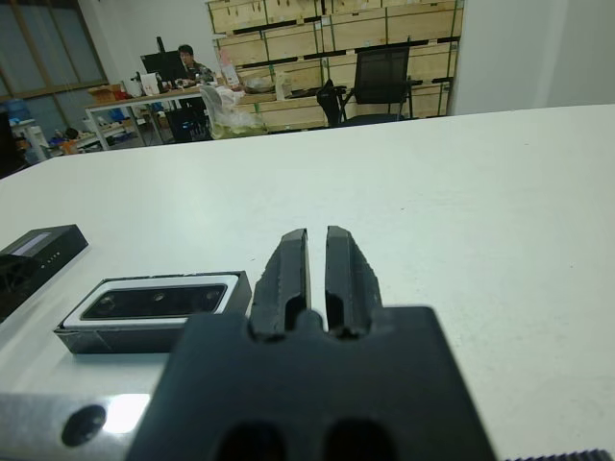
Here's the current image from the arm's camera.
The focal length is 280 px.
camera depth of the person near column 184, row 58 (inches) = 123.2
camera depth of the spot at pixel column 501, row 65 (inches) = 80.7
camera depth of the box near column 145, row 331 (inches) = 6.3
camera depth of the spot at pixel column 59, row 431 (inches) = 5.4
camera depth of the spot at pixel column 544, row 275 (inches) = 7.5
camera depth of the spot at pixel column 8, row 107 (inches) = 116.9
